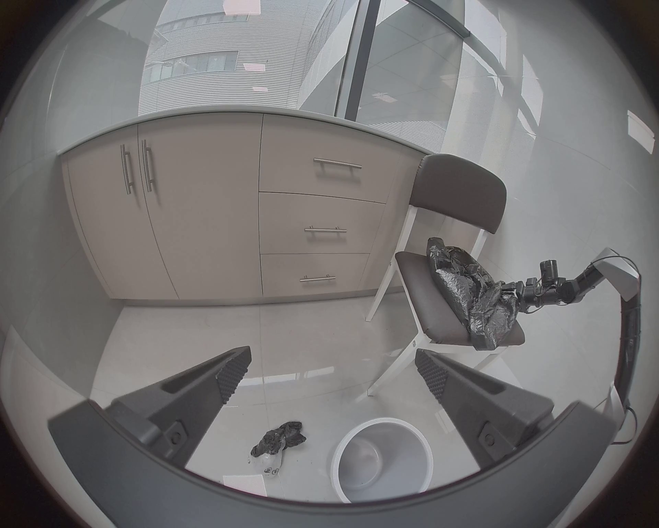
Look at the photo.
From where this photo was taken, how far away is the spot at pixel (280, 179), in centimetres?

About 48.5cm from the camera.

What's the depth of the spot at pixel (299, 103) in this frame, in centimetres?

Around 72.7cm.

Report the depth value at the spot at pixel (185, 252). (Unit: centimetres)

Maybe 51.3cm.

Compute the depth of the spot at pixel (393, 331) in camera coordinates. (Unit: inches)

Around 33.2in.

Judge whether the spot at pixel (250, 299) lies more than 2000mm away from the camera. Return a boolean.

False

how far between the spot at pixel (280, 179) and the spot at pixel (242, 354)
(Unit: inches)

That's roughly 20.1in.

